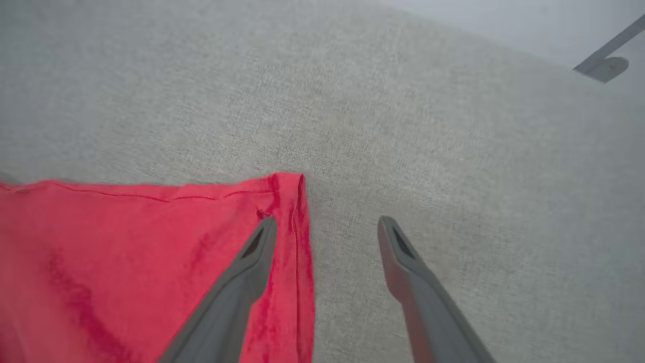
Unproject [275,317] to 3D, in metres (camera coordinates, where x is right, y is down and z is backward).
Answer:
(-0.030, 0.088, -0.161)

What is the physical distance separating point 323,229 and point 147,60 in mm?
203

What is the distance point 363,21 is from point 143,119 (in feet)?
0.689

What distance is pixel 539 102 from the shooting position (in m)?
0.223

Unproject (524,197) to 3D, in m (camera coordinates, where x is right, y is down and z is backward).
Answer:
(0.160, 0.013, -0.194)

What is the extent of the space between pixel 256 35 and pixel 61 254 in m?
0.222

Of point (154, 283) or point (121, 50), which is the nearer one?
point (154, 283)

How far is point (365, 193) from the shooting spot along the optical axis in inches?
7.27

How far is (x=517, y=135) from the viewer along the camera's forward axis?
0.685ft

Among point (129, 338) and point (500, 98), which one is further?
point (500, 98)

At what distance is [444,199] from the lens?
0.616 ft

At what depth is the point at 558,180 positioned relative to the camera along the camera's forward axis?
20.1cm

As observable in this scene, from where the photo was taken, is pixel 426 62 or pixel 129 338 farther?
pixel 426 62

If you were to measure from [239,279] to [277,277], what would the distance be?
0.316 ft

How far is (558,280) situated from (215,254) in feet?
0.815

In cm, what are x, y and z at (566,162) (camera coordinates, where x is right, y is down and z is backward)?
(21.0, -1.6, -20.7)

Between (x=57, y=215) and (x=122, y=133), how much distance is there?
7.2cm

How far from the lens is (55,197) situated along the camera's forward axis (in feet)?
0.568

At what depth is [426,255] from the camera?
0.578 feet

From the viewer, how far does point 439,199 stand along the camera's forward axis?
7.38 inches

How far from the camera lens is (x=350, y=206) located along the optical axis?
182mm
